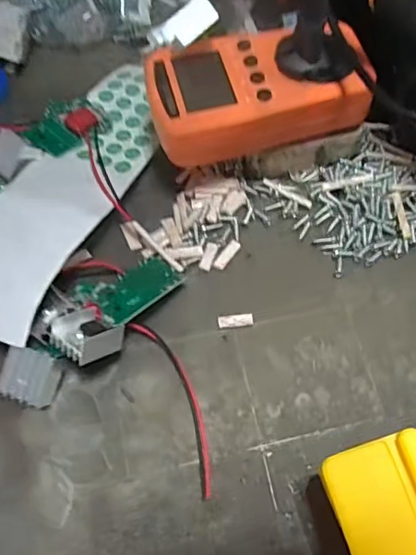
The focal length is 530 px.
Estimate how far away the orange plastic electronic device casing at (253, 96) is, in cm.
30.9
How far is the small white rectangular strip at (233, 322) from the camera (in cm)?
29.8
